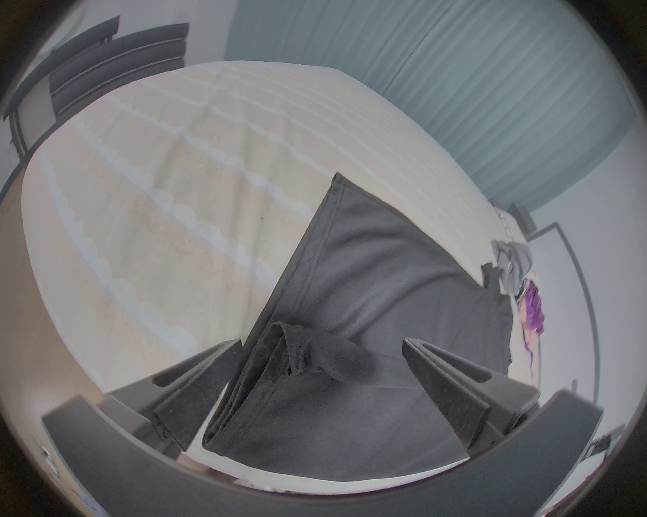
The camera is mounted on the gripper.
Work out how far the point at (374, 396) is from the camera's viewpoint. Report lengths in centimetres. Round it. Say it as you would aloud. twelve centimetres
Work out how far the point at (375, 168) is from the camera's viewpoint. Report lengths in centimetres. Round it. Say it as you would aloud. twenty-eight centimetres
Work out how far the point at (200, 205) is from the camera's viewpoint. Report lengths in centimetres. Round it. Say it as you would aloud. thirteen centimetres
